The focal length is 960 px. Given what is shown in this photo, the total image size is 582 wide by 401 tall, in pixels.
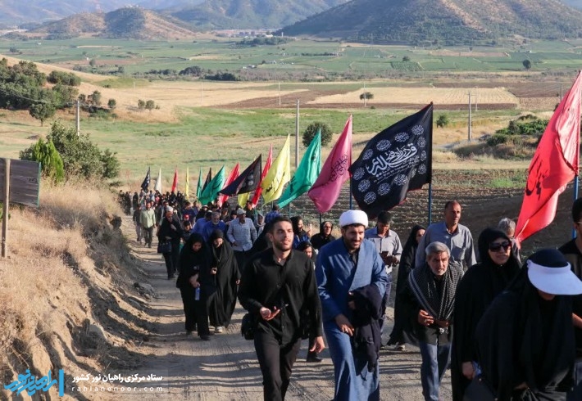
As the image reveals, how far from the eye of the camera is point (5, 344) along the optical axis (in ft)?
26.6

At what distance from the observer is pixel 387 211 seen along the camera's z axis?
11094mm

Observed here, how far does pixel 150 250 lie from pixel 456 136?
5043 centimetres

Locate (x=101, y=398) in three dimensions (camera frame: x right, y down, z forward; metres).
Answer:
(-1.78, 1.86, 9.00)

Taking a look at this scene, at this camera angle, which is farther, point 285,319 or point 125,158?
point 125,158

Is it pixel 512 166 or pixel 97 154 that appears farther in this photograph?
pixel 512 166

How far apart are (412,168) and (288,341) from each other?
15.9 feet

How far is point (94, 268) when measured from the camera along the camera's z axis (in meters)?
15.1

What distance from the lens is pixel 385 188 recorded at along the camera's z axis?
12055mm

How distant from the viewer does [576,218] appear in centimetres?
661

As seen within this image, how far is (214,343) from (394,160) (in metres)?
3.22

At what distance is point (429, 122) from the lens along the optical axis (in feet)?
39.4

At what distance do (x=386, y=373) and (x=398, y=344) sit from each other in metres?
1.29

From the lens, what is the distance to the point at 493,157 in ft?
178

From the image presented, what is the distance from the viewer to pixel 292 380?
9.57 m

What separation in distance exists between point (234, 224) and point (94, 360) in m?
5.07

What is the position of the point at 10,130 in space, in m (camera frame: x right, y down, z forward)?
(-19.91, -4.97, 68.00)

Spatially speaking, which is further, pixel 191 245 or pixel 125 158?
pixel 125 158

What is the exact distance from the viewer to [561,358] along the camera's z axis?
5078 mm

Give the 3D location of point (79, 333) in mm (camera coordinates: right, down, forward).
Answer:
(-2359, 1483, 10672)

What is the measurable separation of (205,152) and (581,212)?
2442 inches

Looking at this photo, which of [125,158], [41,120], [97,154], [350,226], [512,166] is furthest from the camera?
[41,120]

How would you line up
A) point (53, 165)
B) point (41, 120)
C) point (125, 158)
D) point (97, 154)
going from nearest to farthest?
point (53, 165)
point (97, 154)
point (125, 158)
point (41, 120)
